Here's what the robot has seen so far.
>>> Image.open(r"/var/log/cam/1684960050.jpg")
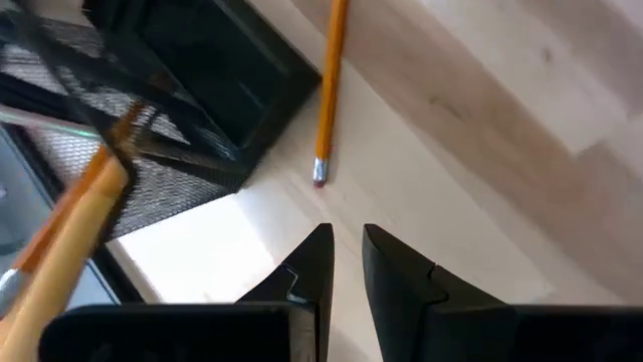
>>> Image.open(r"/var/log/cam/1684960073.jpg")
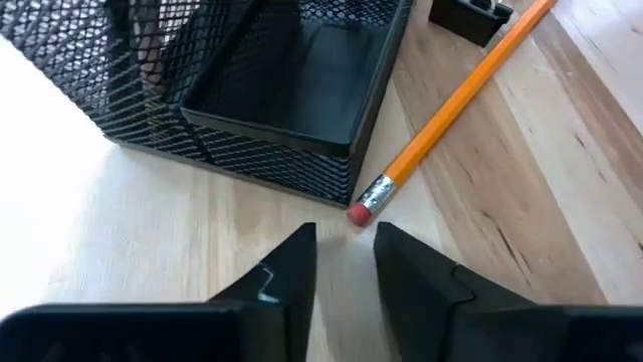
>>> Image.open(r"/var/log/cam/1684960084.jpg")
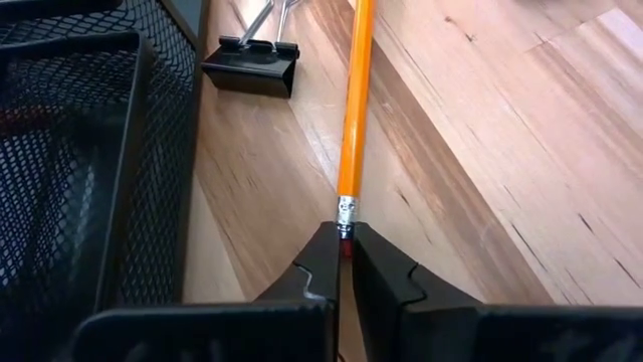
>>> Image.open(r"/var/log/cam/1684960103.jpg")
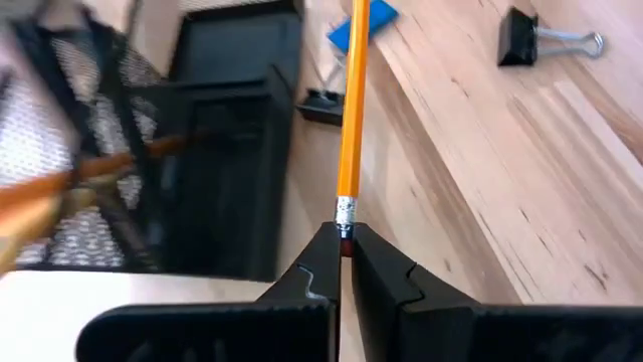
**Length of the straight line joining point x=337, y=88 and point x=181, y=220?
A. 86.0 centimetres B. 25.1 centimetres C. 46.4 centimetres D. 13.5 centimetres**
D. 13.5 centimetres

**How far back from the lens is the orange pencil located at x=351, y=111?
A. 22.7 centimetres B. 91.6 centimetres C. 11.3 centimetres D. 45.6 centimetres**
C. 11.3 centimetres

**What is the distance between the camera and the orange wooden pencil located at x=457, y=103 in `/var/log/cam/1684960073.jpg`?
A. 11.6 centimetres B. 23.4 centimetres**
A. 11.6 centimetres

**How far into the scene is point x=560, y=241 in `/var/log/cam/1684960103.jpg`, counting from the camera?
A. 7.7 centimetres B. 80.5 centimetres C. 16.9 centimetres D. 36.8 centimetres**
C. 16.9 centimetres

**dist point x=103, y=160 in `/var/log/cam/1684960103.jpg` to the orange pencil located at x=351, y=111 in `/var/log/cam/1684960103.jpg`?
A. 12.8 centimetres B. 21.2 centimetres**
A. 12.8 centimetres

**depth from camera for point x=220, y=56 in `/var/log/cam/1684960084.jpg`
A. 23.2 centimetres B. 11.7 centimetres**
B. 11.7 centimetres

